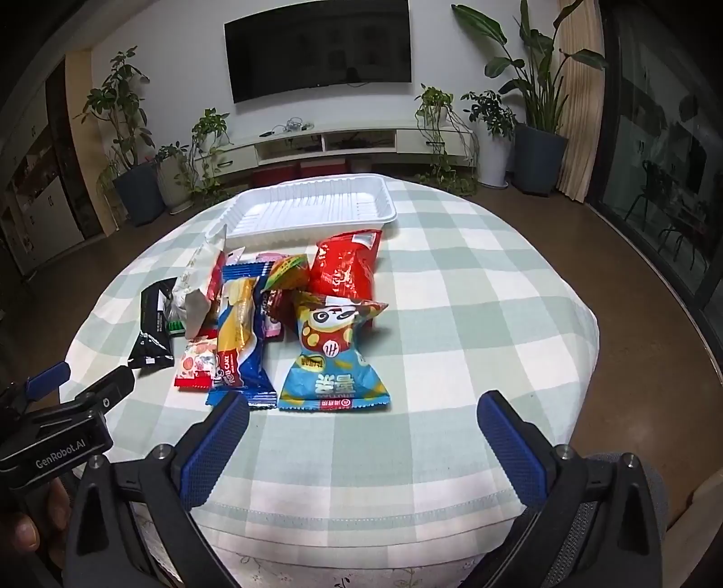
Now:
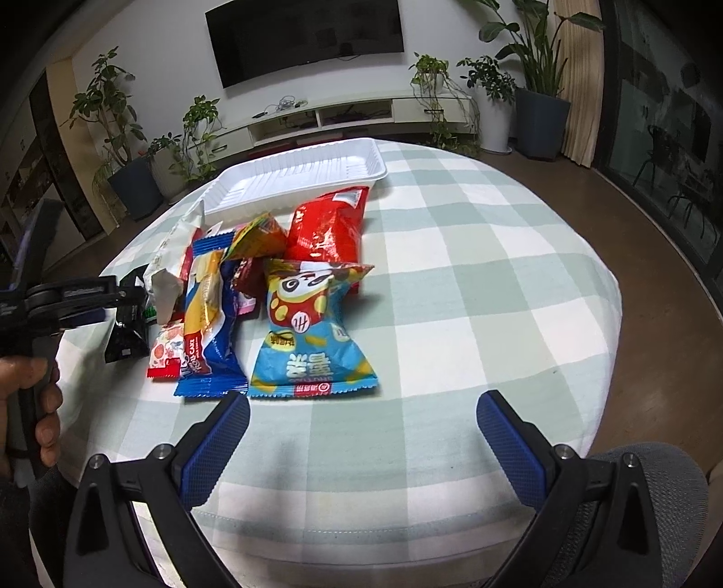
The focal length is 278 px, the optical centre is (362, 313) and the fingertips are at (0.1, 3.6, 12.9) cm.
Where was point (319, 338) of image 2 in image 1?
[346, 362]
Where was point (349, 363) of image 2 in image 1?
[369, 384]
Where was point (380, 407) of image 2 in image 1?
[391, 420]
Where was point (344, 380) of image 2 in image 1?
[362, 397]
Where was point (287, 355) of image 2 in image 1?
[315, 375]
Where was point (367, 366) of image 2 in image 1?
[382, 387]
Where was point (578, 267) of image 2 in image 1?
[558, 309]
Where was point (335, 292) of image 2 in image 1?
[356, 325]
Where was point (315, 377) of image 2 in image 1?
[339, 394]
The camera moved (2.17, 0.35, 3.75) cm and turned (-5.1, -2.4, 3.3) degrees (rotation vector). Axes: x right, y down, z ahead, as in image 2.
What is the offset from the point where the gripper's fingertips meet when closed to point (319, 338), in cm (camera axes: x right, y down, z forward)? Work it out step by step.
In image 1: (346, 362)
Lens distortion: small
Without the rotation = (346, 362) rotated by (5.1, 2.4, -3.3) degrees = (360, 337)
Parallax in x = 360 - 319 = 41 px
Pixels from centre = 360 - 362 = -2 px
Depth = (focal length * move right - pixels from centre * move ahead) / parallax = (278 * 2.17 - (-2) * 3.75) / 41 = (603.26 - (-7.5)) / 41 = 610.76 / 41 = 14.9 cm
Right of the camera = (x - centre x) * depth / focal length = (319 - 362) * 14.9 / 278 = -2.3 cm
Down from the camera = (y - centre y) * depth / focal length = (338 - 313) * 14.9 / 278 = 1.3 cm
Offset = (right, down, depth) - fingertips = (-2.3, 1.3, 14.9) - (0.1, 3.6, 12.9) = (-2.4, -2.3, 2.0) cm
Is that point where the fingertips would close? no
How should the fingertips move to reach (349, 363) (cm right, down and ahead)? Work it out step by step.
In image 1: (369, 384)
Lens distortion: small
Without the rotation = (369, 384) rotated by (5.1, 2.4, -3.3) degrees = (384, 357)
Parallax in x = 384 - 349 = 35 px
Pixels from centre = 384 - 362 = 22 px
Depth = (focal length * move right - pixels from centre * move ahead) / parallax = (278 * 2.17 - 22 * 3.75) / 35 = (603.26 - 82.5) / 35 = 520.76 / 35 = 14.9 cm
Right of the camera = (x - centre x) * depth / focal length = (349 - 362) * 14.9 / 278 = -0.7 cm
Down from the camera = (y - centre y) * depth / focal length = (363 - 313) * 14.9 / 278 = 2.7 cm
Offset = (right, down, depth) - fingertips = (-0.7, 2.7, 14.9) - (0.1, 3.6, 12.9) = (-0.8, -0.9, 2.0) cm
Is that point where the fingertips would close? no
